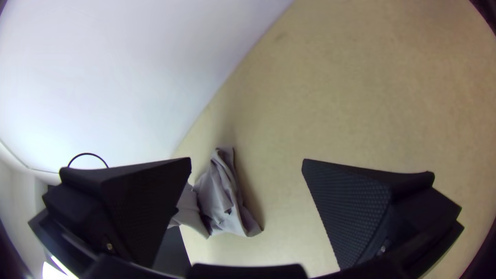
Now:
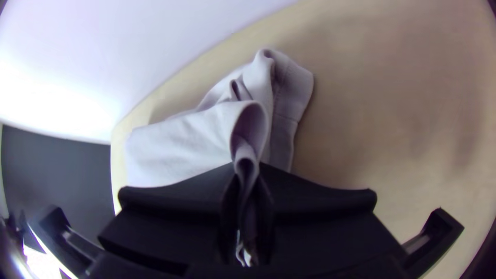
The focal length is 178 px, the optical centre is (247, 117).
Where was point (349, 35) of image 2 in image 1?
[279, 43]
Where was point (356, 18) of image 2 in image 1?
[281, 35]
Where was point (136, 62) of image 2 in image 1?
[194, 91]
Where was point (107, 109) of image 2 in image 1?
[169, 138]
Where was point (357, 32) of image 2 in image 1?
[281, 41]
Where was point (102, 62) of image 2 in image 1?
[171, 96]
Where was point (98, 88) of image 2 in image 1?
[165, 117]
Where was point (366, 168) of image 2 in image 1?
[296, 80]
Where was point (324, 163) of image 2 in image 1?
[284, 87]
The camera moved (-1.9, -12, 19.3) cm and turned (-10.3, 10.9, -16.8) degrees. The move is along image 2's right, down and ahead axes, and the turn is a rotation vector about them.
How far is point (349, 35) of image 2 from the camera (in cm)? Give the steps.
In image 1: (279, 43)
Lens distortion: too large to triangulate
Depth ≈ 9.6 cm
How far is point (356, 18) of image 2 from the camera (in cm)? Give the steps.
In image 1: (281, 35)
Lens distortion: too large to triangulate
Depth ≈ 9.2 cm
